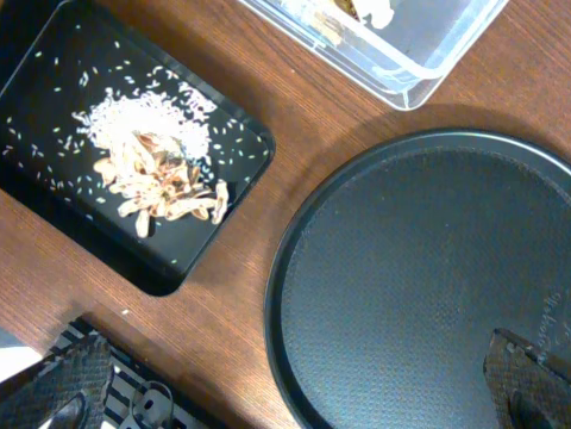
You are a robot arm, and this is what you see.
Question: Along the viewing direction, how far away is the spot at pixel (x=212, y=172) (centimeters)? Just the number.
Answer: 38.5

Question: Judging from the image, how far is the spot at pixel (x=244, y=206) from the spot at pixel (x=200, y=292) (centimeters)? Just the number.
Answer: 9.8

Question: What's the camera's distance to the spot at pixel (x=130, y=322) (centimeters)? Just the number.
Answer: 40.3

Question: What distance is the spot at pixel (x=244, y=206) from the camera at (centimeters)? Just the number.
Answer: 38.8

